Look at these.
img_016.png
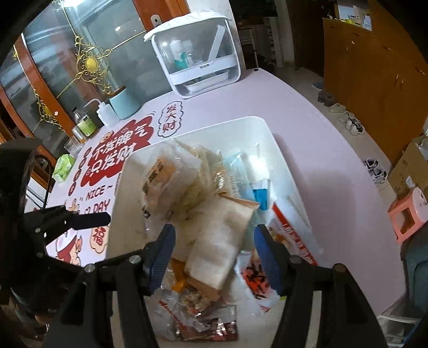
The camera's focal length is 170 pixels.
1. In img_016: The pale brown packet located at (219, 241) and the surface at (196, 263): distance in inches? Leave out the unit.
1.6
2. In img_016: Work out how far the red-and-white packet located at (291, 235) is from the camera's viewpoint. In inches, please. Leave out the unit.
5.0
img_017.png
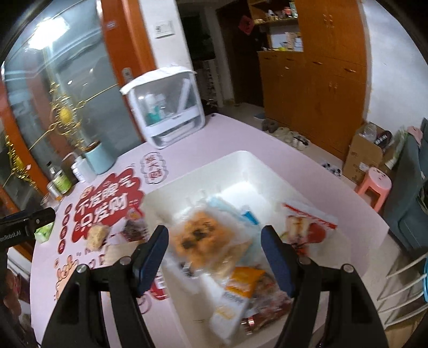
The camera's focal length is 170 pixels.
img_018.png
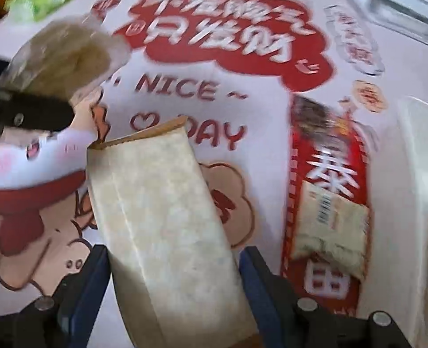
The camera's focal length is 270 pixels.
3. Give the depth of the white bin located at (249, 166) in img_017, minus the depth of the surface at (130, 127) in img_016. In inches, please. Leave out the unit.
-6.8
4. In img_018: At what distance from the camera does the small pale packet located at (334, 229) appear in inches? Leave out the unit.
7.9
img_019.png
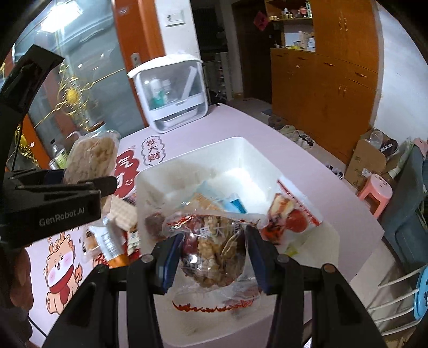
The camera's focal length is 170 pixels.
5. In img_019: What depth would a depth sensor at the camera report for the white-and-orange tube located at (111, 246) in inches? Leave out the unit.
9.7
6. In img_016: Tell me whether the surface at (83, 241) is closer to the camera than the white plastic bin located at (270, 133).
No
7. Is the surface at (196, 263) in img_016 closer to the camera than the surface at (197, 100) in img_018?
Yes
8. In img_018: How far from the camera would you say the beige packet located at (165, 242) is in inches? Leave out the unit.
4.4
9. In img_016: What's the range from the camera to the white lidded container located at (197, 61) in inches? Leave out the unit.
16.6
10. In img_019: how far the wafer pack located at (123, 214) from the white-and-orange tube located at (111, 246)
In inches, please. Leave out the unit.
3.1
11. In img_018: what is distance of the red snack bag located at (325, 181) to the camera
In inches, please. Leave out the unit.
9.5
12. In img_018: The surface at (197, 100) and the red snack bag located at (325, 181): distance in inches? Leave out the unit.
6.0
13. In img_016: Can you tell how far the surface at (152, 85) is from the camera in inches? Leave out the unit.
24.2
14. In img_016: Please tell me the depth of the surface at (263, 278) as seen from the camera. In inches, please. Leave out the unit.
4.9
